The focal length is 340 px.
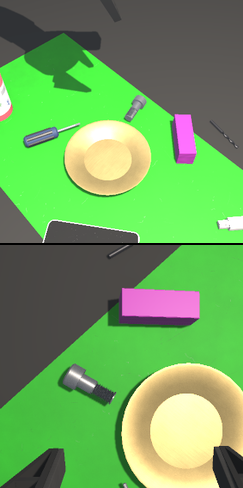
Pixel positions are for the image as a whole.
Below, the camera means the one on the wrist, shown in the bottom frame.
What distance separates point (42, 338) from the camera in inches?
14.68

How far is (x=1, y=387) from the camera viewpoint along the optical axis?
36.4 cm

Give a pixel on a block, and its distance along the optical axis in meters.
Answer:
(159, 307), 0.349 meters

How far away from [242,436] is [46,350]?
0.771ft

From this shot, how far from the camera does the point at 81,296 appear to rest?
38.1cm

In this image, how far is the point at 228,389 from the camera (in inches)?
14.53

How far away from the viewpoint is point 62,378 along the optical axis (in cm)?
37.0

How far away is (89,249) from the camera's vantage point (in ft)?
1.269

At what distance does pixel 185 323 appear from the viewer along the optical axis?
377mm

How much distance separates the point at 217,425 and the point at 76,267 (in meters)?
0.238

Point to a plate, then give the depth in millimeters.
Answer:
[185, 430], 372 millimeters

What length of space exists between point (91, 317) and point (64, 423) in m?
0.119

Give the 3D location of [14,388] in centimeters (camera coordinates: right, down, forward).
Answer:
(-11.3, 2.4, 36.5)

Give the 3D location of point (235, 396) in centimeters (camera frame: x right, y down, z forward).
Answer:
(12.7, 3.3, 36.8)

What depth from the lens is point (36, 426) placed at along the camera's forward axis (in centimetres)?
36.3

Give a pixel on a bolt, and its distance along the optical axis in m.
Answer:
[87,383], 0.351 m
